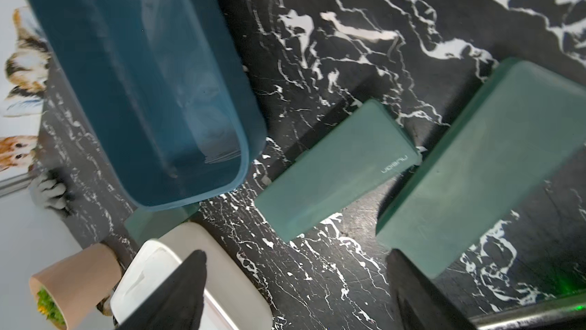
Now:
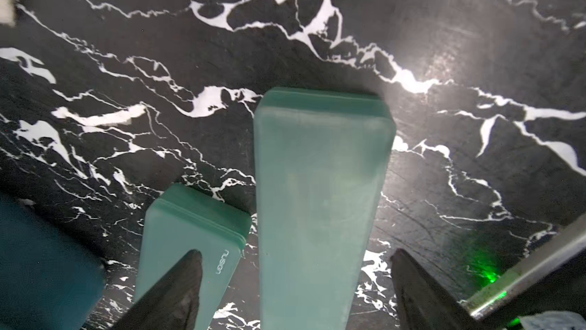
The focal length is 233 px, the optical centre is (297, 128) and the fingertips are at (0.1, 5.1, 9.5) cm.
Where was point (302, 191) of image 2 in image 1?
[501, 138]
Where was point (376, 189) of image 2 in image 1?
[558, 162]
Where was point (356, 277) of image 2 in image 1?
[487, 226]
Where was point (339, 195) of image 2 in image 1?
[527, 152]
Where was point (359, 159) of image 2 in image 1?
[571, 126]
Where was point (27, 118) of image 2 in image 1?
[298, 10]
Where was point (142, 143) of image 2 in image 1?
[372, 59]
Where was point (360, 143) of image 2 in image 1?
[580, 115]
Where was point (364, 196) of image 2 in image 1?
[544, 163]
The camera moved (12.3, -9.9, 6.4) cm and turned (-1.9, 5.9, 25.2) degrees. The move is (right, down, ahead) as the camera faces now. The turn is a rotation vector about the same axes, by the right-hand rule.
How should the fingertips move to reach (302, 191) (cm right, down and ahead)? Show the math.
Same point in image 1: (501, 138)
Lens distortion: small
Without the rotation = (501, 138) rotated by (1.9, -5.9, -25.2) degrees = (448, 54)
Parallax in x = 448 - 302 = 146 px
Pixels from centre = 448 - 297 = 151 px
Depth = (focal length * move right - pixels from centre * move ahead) / parallax = (233 * 12.3 - 151 * 6.4) / 146 = (2865.9 - 966.4) / 146 = 1899.5 / 146 = 13.0 cm
Right of the camera ≈ 0.3 cm
Down from the camera ≈ 3.3 cm
Offset = (right, down, depth) - fingertips = (0.3, 3.3, 13.0) - (0.1, 5.1, 9.5) = (0.2, -1.8, 3.5) cm
Is that point where the fingertips would close? no
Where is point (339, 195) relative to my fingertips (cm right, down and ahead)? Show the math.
Same point in image 1: (527, 152)
Lens distortion: small
Without the rotation = (527, 152) rotated by (1.9, -5.9, -25.2) degrees = (473, 56)
Parallax in y = 56 - 195 = -139 px
Pixels from centre = 56 - 128 = -72 px
Depth = (focal length * move down - pixels from centre * move ahead) / parallax = (233 * (-9.9) - (-72) * 6.4) / (-139) = (-2306.7 - (-460.8)) / (-139) = -1845.9 / (-139) = 13.3 cm
Right of the camera ≈ 2.4 cm
Down from the camera ≈ 3.6 cm
Offset = (right, down, depth) - fingertips = (2.4, 3.6, 13.3) - (0.1, 5.1, 9.5) = (2.3, -1.5, 3.8) cm
Is that point where the fingertips would close? no
